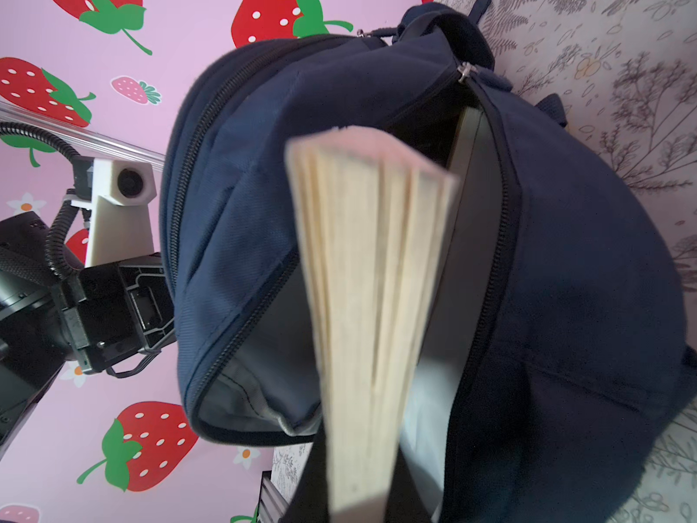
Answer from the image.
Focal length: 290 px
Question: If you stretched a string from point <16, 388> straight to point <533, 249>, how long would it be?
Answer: 37.3 centimetres

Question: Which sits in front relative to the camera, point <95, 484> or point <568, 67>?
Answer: Point <568, 67>

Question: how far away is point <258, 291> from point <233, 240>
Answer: 2.2 centimetres

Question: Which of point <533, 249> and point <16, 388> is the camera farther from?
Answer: Point <16, 388>

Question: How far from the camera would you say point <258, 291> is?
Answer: 11.7 centimetres

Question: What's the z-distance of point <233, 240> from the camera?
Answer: 11.8 centimetres

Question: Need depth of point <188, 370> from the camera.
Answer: 11.8 centimetres

